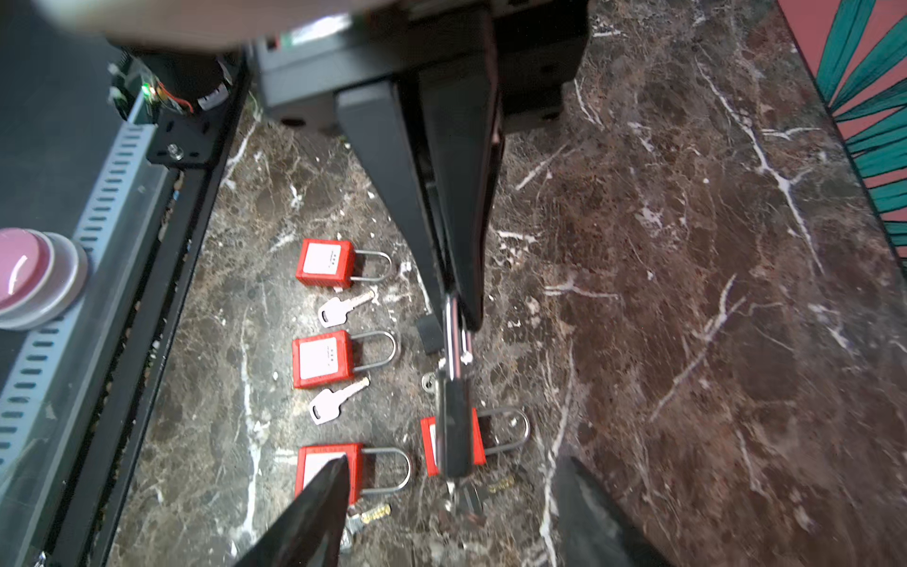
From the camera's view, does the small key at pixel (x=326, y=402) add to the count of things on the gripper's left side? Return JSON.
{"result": "yes"}
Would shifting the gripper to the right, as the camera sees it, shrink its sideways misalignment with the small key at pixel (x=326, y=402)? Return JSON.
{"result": "no"}
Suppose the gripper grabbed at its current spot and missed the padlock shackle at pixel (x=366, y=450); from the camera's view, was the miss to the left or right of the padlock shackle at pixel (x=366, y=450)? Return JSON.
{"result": "right"}
